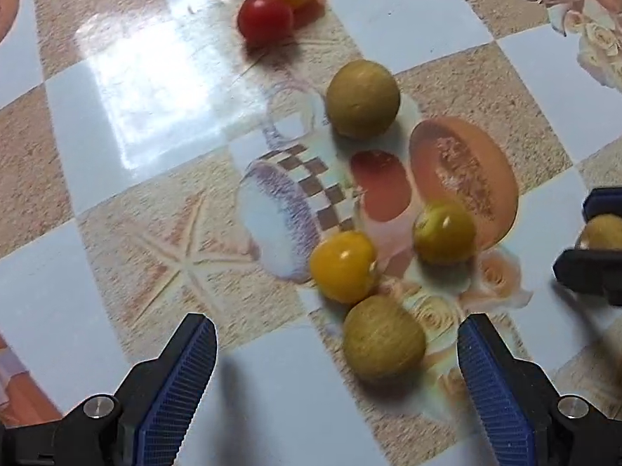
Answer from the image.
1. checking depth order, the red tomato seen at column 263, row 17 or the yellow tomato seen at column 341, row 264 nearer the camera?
The yellow tomato sits closer.
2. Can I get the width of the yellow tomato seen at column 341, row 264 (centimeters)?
That'd be about 2.0 centimeters.
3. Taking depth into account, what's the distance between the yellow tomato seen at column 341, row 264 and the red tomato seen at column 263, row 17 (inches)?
They're about 3.7 inches apart.
